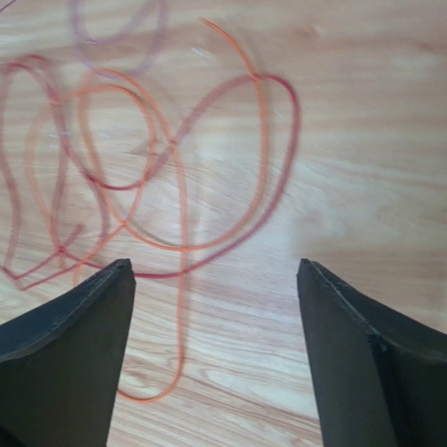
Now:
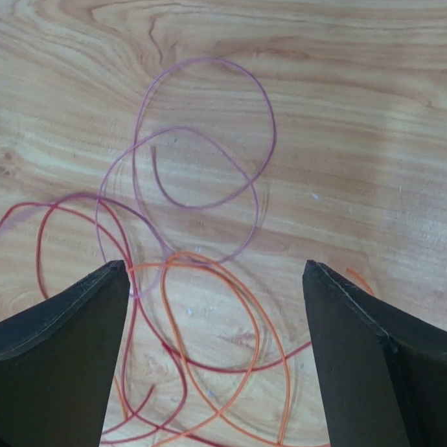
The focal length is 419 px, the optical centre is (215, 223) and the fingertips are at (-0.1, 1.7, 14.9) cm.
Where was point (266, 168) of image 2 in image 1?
out of view
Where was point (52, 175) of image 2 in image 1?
[6, 51]
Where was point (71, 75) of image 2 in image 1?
out of view
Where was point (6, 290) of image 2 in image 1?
out of view
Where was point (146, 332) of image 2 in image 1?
[73, 171]
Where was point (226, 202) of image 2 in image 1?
[132, 22]
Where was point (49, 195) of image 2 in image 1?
[4, 69]
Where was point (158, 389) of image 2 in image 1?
[84, 228]
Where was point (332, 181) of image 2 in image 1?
out of view
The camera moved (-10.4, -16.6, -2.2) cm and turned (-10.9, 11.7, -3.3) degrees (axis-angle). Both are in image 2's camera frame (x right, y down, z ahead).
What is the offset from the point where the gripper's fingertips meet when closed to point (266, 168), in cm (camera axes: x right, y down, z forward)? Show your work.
Same point in image 1: out of view, so can't triangulate
Depth by eye ≈ 22.6 cm
Right of the camera = (x − centre x) × depth ÷ focal length = (266 − 215) × 22.6 ÷ 419 = 2.8 cm
Down from the camera = (y − centre y) × depth ÷ focal length = (168 − 223) × 22.6 ÷ 419 = -3.0 cm
From the fingertips = (right, down, depth) − fingertips = (2.8, -3.0, 22.6) − (-0.1, 1.7, 14.9) = (2.9, -4.7, 7.7) cm
Between the fingers? no
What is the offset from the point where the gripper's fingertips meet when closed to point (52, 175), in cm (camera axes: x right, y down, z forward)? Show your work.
Same point in image 1: (6, 51)
Lens distortion: small
Corrected for the turn = (6, 51) rotated by (10.9, -11.7, 3.3) degrees = (-134, -106)
Parallax in y = -106 − 175 = -281 px
Pixels from centre = -106 − 223 = -329 px
Depth = (focal length × move down − pixels from centre × move ahead) ÷ parallax = (419 × (-16.6) − (-329) × (-2.2)) ÷ (-281) = (-6955.4 − 723.8) ÷ (-281) = -7679.2 ÷ (-281) = 27.3 cm
Right of the camera = (x − centre x) × depth ÷ focal length = (52 − 215) × 27.3 ÷ 419 = -10.6 cm
Down from the camera = (y − centre y) × depth ÷ focal length = (175 − 223) × 27.3 ÷ 419 = -3.1 cm
From the fingertips = (right, down, depth) − fingertips = (-10.6, -3.1, 27.3) − (-0.1, 1.7, 14.9) = (-10.5, -4.8, 12.4) cm
Between the fingers? no
